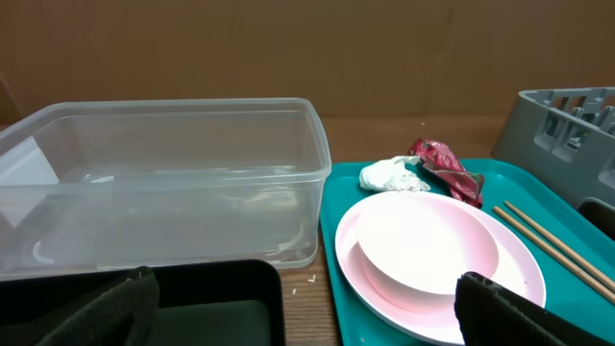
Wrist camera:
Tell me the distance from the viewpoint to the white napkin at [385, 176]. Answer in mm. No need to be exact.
388 millimeters
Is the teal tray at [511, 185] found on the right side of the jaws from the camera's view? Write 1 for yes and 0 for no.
1
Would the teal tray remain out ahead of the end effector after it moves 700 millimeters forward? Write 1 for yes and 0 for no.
0
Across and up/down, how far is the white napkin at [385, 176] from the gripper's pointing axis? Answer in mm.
96 millimeters to the right, 101 millimeters down
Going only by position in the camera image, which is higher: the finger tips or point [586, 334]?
the finger tips
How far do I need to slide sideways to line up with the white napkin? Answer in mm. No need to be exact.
96 millimeters to the right
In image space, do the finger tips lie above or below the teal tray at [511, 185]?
below
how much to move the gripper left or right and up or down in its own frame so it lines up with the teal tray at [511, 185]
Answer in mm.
280 millimeters to the right, 131 millimeters down
